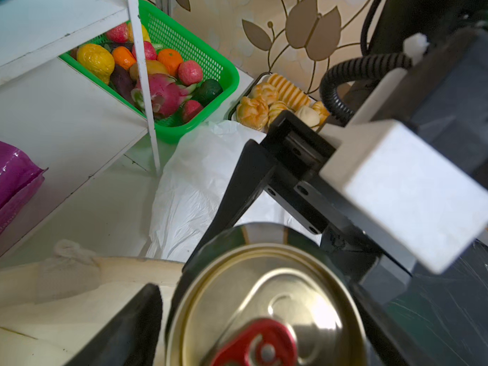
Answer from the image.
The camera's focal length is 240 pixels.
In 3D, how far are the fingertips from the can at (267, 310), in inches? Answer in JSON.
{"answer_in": 1.0}
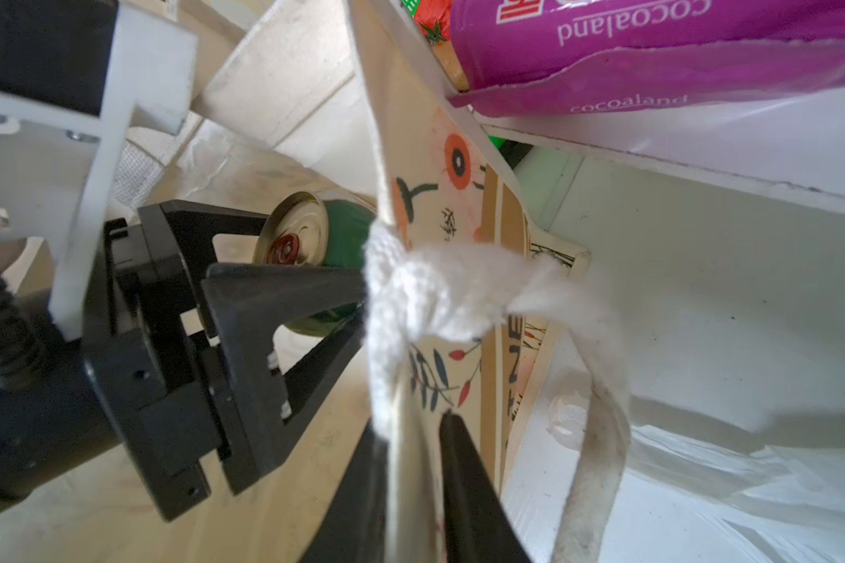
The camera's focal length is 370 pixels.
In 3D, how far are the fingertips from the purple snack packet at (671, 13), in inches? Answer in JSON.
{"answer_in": 5.5}
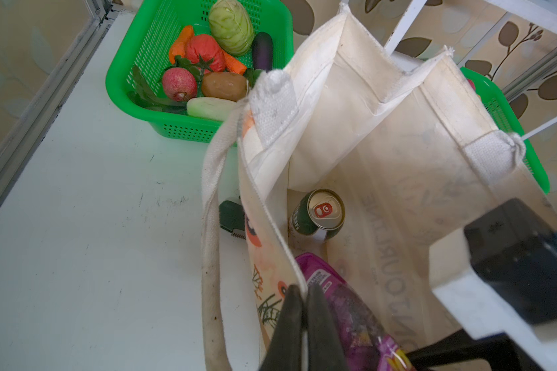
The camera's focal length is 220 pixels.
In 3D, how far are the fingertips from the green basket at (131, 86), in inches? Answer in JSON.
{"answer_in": 15.1}
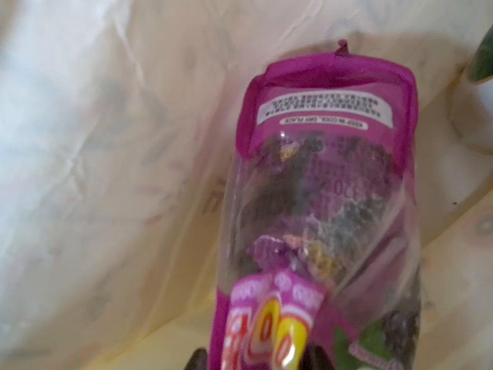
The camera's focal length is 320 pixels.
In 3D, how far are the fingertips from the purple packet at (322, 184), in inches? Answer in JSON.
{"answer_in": 2.2}
